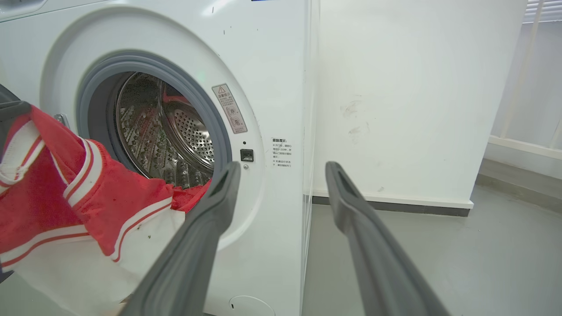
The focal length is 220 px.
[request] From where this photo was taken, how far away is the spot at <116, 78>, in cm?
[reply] Roughly 42.5 cm.
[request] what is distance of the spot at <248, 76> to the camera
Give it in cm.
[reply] Somewhere near 30.8 cm.
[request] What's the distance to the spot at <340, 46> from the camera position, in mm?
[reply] Approximately 806 mm.
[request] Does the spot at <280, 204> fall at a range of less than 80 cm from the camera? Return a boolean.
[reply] true
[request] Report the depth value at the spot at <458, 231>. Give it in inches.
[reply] About 33.3 in from the camera.
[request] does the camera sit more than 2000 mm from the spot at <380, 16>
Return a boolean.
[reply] false
